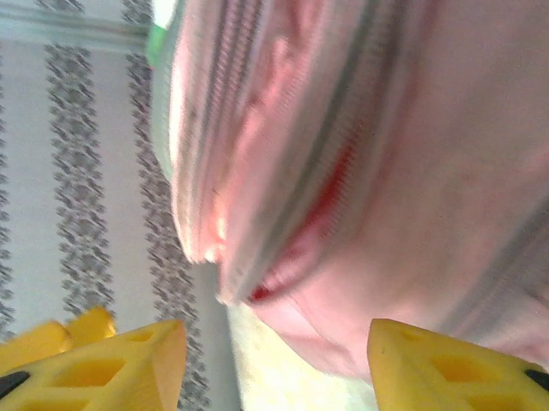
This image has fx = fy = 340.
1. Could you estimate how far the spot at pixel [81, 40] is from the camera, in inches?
Close to 24.3 inches.
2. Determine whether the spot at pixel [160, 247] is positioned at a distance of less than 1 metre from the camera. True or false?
true
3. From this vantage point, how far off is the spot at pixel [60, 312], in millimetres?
The camera is 517 millimetres from the spot at pixel [60, 312].
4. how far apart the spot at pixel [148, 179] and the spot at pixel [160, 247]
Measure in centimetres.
Just about 12.9 centimetres.
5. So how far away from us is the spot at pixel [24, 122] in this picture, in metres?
0.554 metres or so.
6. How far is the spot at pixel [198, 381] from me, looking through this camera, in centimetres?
Somewhere near 57.8 centimetres.
